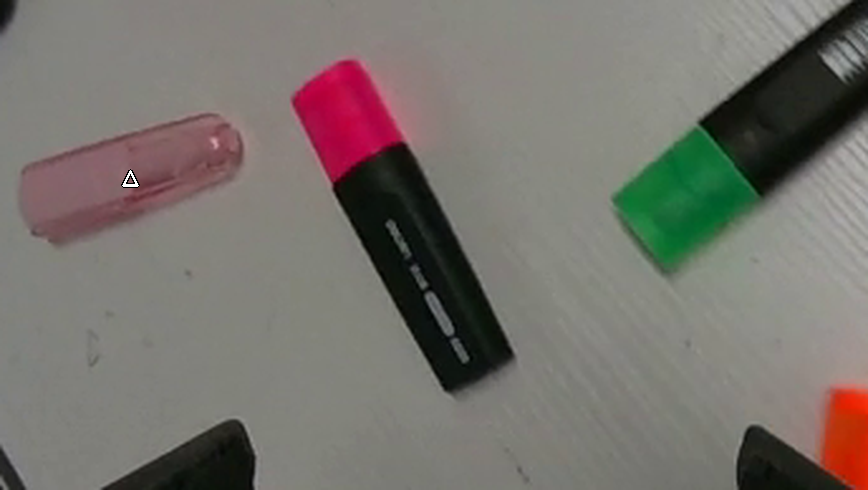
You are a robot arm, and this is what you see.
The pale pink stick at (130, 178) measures 0.027 m across.
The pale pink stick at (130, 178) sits 0.327 m from the camera.
